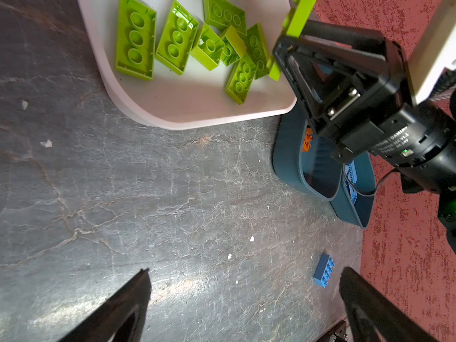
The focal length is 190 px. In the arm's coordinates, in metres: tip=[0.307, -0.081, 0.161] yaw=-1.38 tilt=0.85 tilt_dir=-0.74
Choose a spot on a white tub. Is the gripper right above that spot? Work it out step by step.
White tub: pixel (185, 101)
Where the gripper would land: (146, 222)
Gap right in the picture: about 0.043 m
Gap up in the picture: about 0.128 m
Picture right, in the arm's axes = (cos(yaw), sin(yaw)) = (cos(-1.38), sin(-1.38)) = (0.190, -0.982)
Picture up, in the arm's axes = (-sin(yaw), cos(yaw)) = (0.982, 0.190)
Move = gap right * picture right + gap up * picture up = 0.043 * (0.190, -0.982) + 0.128 * (0.982, 0.190) = (0.134, -0.018) m
Target = tip + move = (0.307, -0.081) + (0.134, -0.018) = (0.441, -0.099) m
Length of the move = sqrt(0.134^2 + (-0.018)^2) = 0.135 m
Lined up (within 0.02 m)? 0.135 >= 0.02, so no
